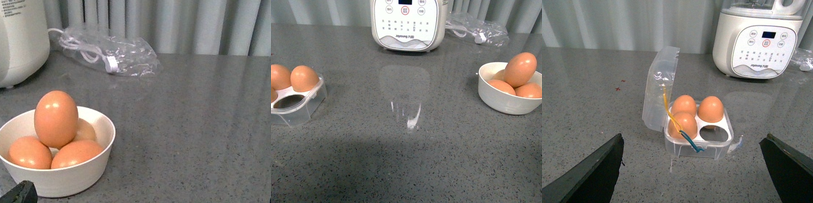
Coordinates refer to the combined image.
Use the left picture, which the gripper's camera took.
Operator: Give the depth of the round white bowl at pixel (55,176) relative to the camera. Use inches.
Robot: 10 inches.
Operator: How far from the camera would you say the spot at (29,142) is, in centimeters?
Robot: 28 centimeters.
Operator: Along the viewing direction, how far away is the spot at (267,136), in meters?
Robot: 0.39 meters.
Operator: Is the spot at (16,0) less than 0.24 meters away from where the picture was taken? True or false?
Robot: False.
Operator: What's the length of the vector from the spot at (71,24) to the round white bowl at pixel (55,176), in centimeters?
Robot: 51 centimeters.
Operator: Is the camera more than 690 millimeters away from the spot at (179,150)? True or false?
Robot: False.
